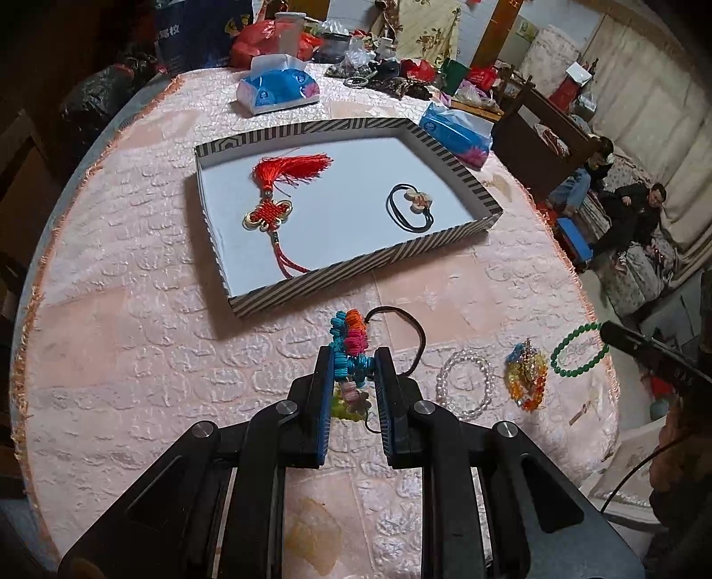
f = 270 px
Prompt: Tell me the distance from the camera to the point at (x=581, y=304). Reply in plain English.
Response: The distance from the camera to the point at (x=581, y=304) is 31.6 cm.

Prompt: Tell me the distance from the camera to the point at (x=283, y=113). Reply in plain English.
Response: The distance from the camera to the point at (x=283, y=113) is 39.1 cm.

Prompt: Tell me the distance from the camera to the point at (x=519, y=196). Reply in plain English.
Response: The distance from the camera to the point at (x=519, y=196) is 40.9 cm.

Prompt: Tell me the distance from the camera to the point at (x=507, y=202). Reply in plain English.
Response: The distance from the camera to the point at (x=507, y=202) is 38.7 cm.

